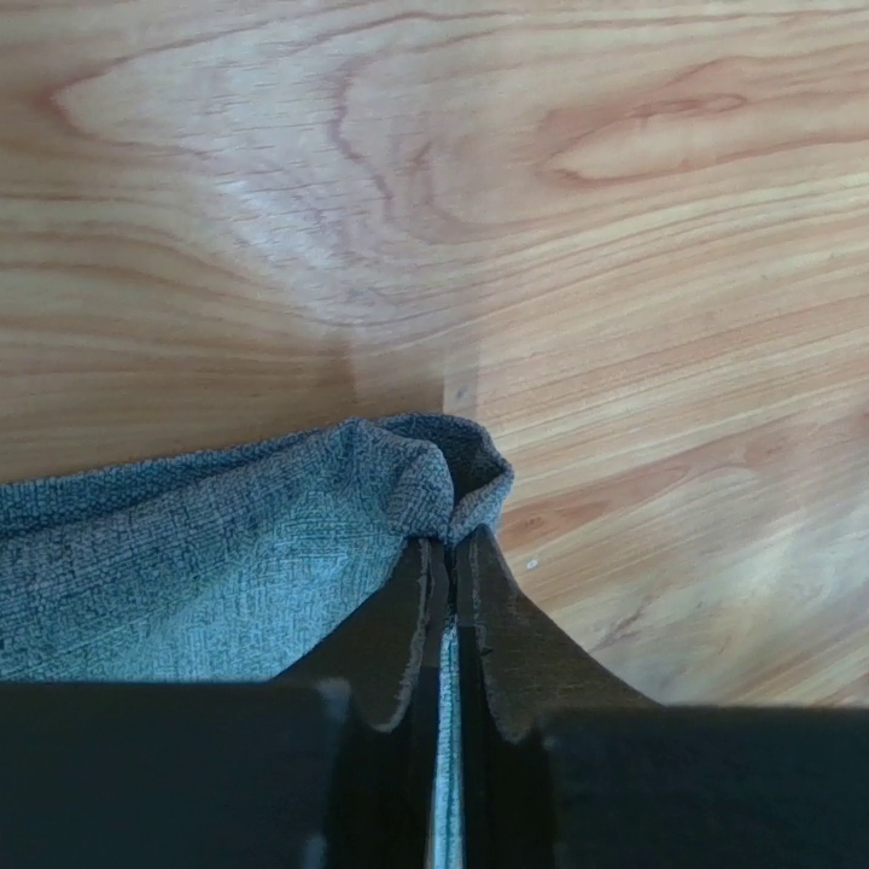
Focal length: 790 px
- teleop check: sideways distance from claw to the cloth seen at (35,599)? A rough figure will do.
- Left: 7 centimetres
